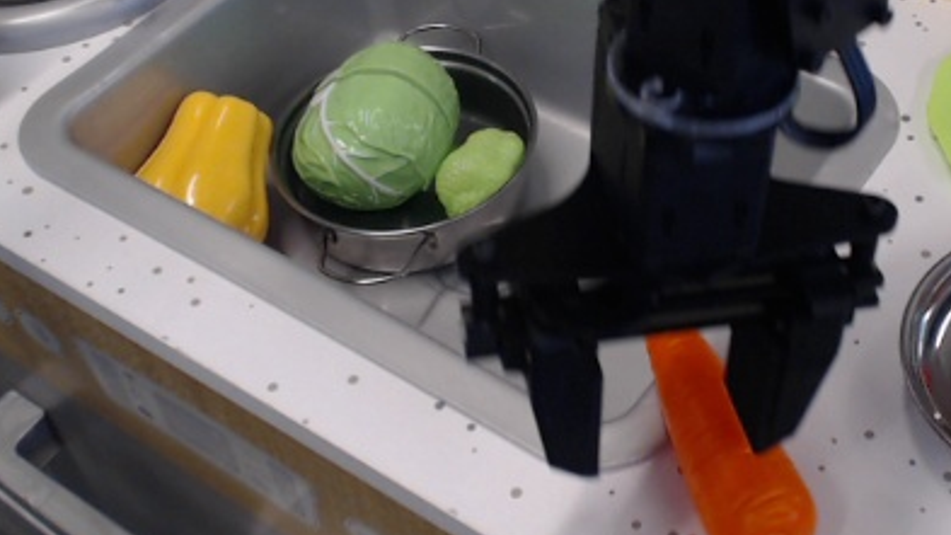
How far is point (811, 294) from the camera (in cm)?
33.9
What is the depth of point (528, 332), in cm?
32.1
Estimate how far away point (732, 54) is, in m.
0.281
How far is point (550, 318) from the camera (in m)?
0.324
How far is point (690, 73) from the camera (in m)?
0.290
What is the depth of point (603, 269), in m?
0.318
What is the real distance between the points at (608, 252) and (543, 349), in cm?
2.5
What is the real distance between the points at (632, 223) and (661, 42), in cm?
4.5
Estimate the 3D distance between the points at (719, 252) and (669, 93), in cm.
4.5
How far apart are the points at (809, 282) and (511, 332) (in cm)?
7.0
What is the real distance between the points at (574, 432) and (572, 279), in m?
0.045
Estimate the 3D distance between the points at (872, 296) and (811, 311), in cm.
2.3
